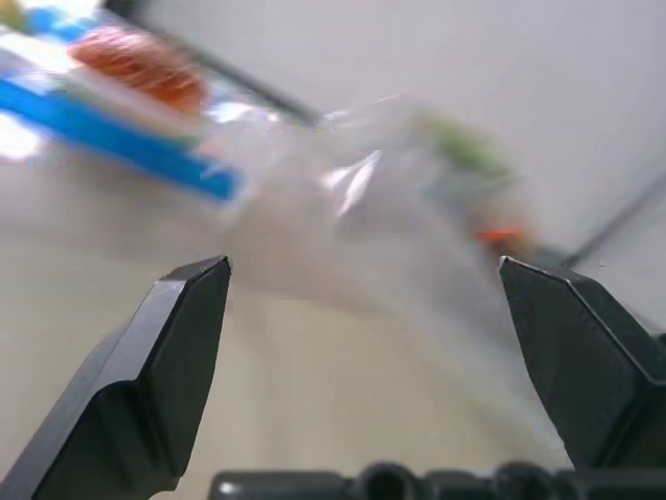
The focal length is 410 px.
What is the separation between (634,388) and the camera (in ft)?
0.199

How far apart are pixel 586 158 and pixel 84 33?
3.064 feet

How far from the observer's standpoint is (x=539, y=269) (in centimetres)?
8.8

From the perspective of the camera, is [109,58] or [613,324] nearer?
[613,324]

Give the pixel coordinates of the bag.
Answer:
[364,219]

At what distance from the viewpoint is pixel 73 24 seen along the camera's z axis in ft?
0.751

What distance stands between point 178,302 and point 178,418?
0.019m

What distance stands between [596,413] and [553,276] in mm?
26

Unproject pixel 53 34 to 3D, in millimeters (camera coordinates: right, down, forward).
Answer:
(-154, -119, 224)

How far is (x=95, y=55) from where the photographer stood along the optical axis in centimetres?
20.6

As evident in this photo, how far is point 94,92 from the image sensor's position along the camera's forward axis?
0.196m

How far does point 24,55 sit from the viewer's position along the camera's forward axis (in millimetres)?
206

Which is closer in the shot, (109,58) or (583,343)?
(583,343)

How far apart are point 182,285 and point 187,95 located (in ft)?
0.572

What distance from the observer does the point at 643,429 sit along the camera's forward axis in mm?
61

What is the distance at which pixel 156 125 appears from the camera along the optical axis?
0.211m

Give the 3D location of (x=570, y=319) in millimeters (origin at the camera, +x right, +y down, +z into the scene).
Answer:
(44, 13, 75)

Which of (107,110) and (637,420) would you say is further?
(107,110)
